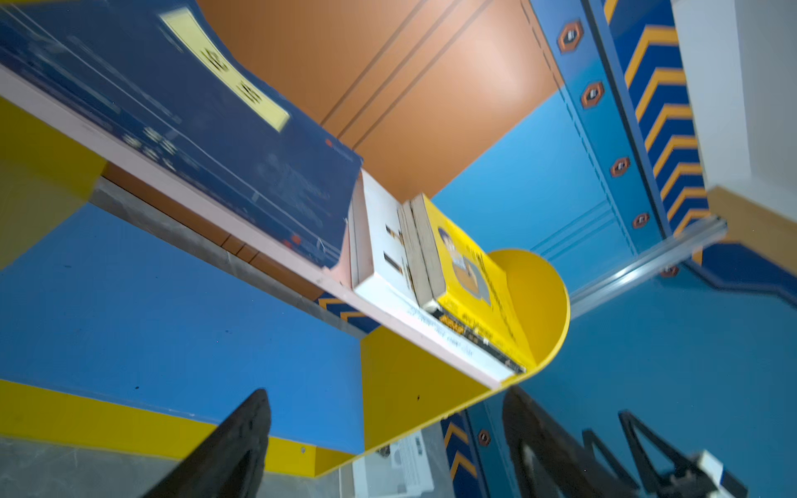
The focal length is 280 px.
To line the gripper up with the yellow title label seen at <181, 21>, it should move 14.3 centimetres to the left and 13.1 centimetres up.
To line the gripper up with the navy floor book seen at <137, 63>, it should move 13.6 centimetres to the left and 10.2 centimetres up.
